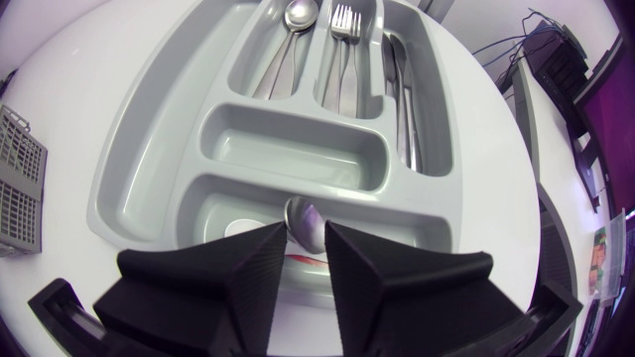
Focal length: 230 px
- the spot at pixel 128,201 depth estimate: 14.7 centimeters.
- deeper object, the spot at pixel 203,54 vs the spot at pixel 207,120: The spot at pixel 203,54.
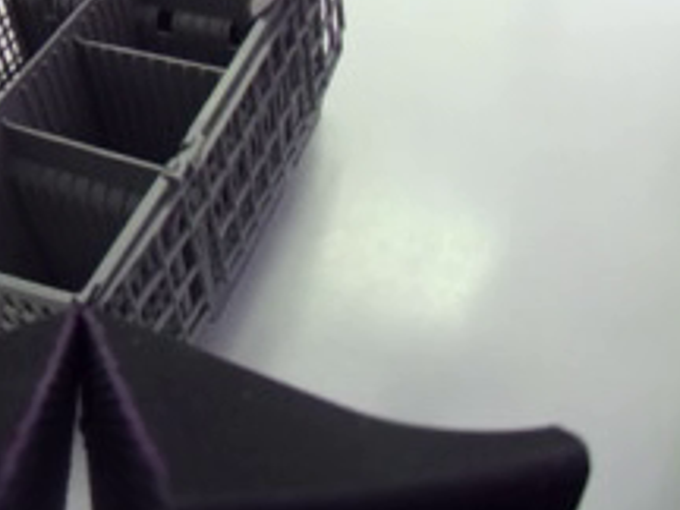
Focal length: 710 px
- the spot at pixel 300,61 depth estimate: 30.0 centimeters.
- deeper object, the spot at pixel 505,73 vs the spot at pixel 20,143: The spot at pixel 505,73.
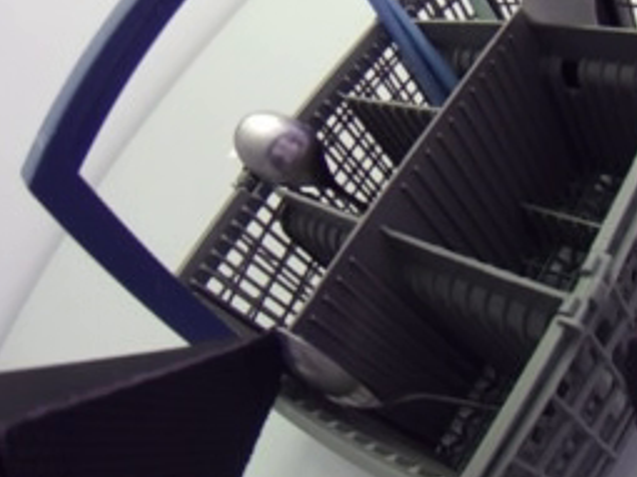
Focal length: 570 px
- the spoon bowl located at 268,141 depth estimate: 22.3 centimeters.
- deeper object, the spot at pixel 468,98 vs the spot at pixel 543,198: The spot at pixel 543,198.
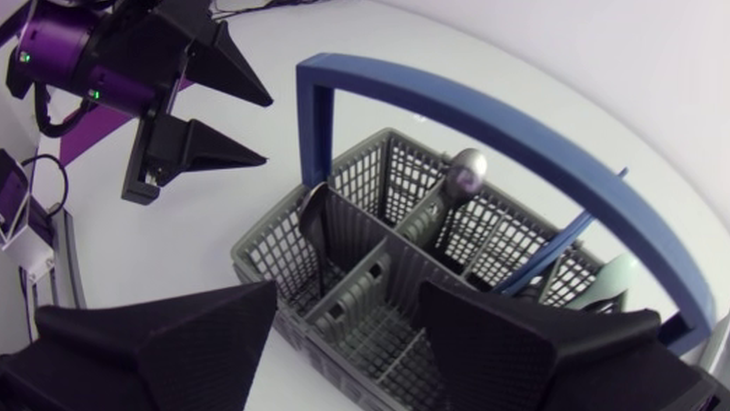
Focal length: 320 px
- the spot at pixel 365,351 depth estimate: 24.8 centimeters.
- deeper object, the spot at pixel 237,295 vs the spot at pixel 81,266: The spot at pixel 81,266.
